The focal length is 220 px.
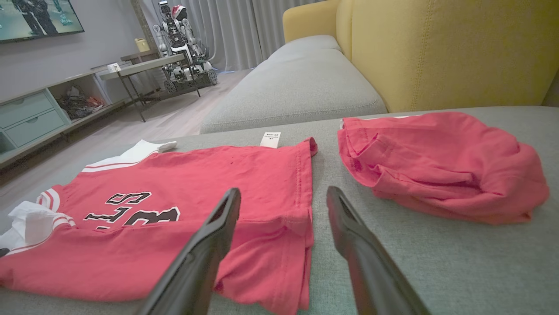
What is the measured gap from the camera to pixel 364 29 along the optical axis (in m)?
0.928

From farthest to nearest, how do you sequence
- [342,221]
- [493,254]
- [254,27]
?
[254,27] → [493,254] → [342,221]

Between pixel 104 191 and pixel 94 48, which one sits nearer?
pixel 104 191

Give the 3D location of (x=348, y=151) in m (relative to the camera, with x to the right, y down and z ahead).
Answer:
(0.073, -0.006, 0.228)

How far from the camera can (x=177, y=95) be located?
245.8cm

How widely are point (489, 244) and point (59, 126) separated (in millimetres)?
2618

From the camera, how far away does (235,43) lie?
3334 mm

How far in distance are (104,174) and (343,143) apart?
407 millimetres

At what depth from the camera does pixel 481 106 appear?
457mm

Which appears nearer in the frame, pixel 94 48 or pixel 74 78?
pixel 74 78

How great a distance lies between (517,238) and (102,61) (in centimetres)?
342.0

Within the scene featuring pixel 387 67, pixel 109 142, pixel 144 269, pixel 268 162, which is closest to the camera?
pixel 144 269

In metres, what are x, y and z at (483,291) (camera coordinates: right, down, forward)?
(0.136, 0.089, 0.139)

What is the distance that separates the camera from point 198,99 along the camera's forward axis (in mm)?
2357

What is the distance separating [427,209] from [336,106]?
439 mm

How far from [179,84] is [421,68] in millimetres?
2742

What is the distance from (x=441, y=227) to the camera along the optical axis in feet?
0.583

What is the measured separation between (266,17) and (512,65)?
332.1cm

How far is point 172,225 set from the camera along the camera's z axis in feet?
0.692

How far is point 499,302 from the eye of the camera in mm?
132

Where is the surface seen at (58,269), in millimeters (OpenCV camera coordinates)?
(-219, 111, 203)

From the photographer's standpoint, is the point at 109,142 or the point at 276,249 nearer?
the point at 276,249

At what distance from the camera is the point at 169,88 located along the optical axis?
8.696ft
